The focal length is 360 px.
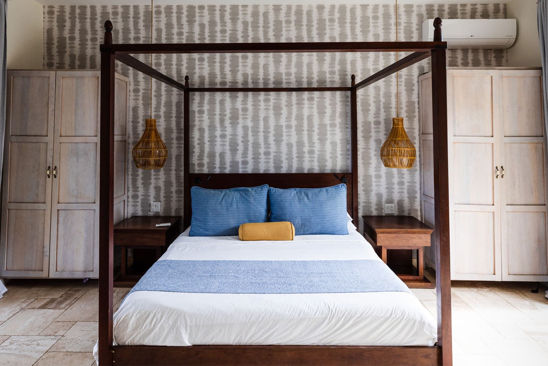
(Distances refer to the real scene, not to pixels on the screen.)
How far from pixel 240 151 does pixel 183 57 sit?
1.09 metres

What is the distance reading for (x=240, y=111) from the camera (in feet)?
11.6

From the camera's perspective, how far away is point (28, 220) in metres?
3.11

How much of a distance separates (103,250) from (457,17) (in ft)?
12.3

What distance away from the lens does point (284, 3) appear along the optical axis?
3.51 meters

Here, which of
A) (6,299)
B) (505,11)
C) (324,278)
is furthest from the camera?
(505,11)

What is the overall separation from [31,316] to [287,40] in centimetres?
319

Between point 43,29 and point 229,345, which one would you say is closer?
point 229,345

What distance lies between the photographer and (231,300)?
1721mm

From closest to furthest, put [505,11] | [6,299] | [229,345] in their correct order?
[229,345] < [6,299] < [505,11]

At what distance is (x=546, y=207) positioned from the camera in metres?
3.01

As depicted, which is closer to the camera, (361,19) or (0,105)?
(0,105)

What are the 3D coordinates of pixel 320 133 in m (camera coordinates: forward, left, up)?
(3.56, -0.46, 0.49)

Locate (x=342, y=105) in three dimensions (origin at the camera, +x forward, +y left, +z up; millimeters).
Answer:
(3551, -685, 766)

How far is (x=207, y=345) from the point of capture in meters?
1.63

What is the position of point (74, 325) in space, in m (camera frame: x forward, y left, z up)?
(2.46, 1.38, -0.98)

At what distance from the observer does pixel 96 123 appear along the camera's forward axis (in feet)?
10.2

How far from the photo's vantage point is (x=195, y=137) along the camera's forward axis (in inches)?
140

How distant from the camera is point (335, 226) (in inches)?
117

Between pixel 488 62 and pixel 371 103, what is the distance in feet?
4.02

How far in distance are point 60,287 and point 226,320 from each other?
2.33 m

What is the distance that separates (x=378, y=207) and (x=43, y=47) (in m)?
3.73

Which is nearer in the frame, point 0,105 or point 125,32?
point 0,105
